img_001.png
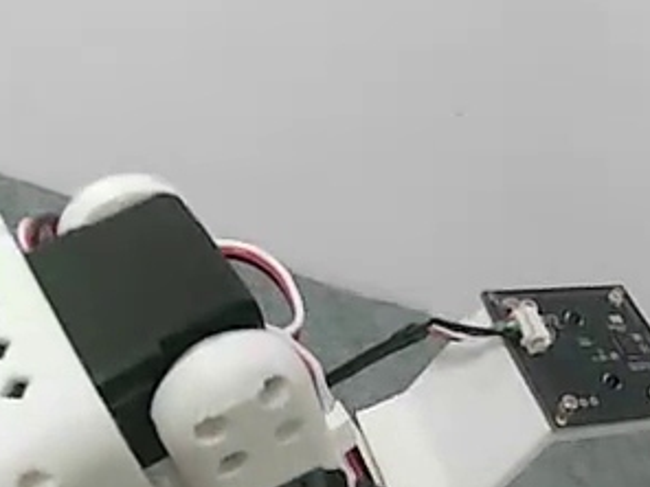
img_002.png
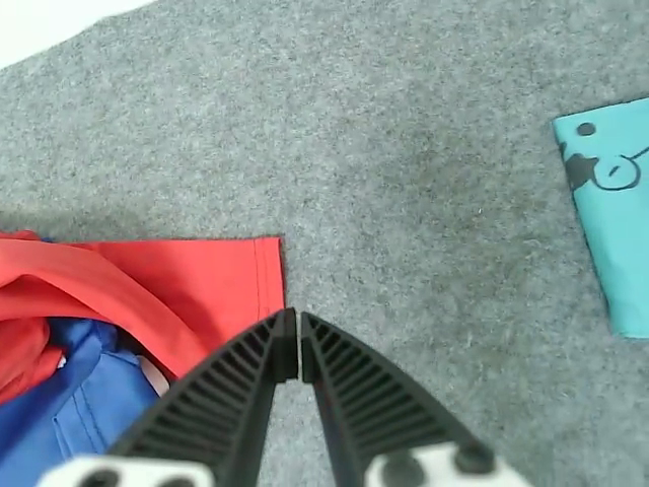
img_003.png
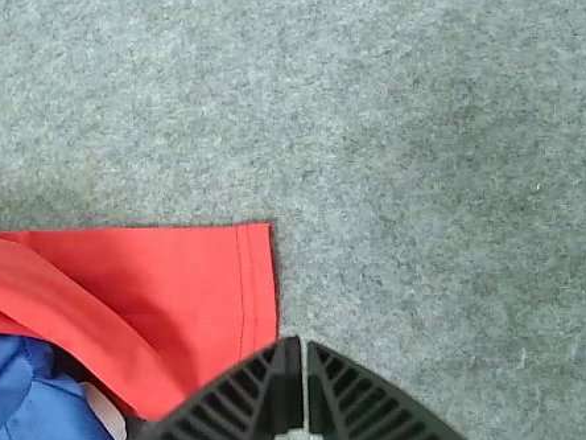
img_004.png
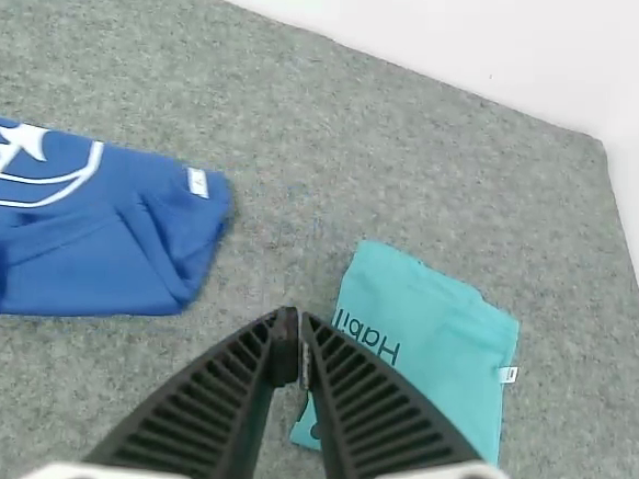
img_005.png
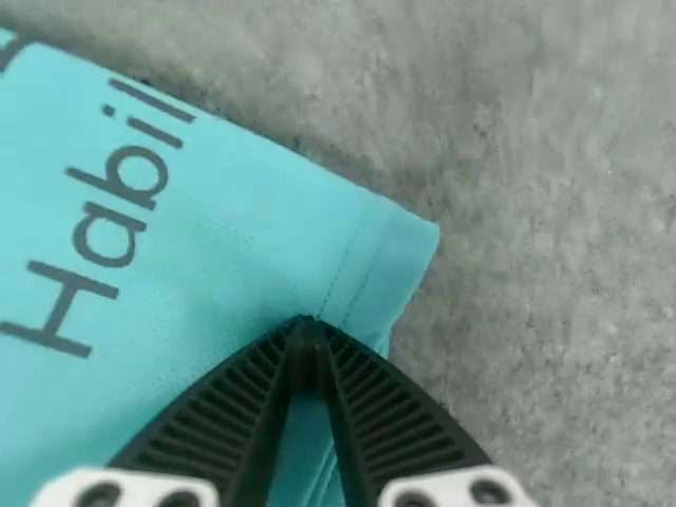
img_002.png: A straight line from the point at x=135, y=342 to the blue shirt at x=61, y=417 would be 2 inches long.
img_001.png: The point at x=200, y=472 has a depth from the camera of 6 inches.
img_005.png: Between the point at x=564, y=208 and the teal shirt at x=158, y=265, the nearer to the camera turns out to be the teal shirt at x=158, y=265.
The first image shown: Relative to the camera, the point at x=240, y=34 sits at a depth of 22 inches.
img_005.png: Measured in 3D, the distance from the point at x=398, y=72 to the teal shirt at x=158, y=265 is 4 inches.
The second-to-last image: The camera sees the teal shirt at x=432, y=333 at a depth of 16 inches.
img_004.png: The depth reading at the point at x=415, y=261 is 16 inches.
